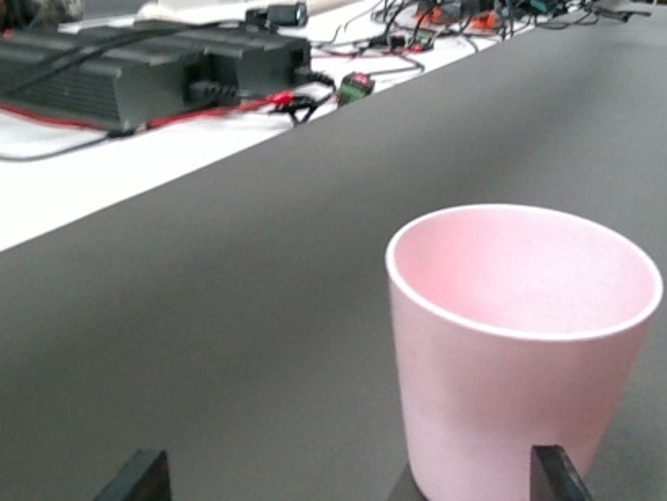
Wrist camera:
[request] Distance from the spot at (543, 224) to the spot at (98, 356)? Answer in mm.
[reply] 194 millimetres
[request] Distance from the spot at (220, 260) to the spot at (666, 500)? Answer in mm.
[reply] 245 millimetres
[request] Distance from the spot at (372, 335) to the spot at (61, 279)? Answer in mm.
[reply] 168 millimetres
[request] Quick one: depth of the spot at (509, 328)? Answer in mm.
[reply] 213 millimetres
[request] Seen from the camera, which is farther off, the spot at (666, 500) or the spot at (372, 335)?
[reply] the spot at (372, 335)
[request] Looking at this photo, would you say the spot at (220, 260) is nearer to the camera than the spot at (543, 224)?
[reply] no
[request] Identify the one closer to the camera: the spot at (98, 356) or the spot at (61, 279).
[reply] the spot at (98, 356)
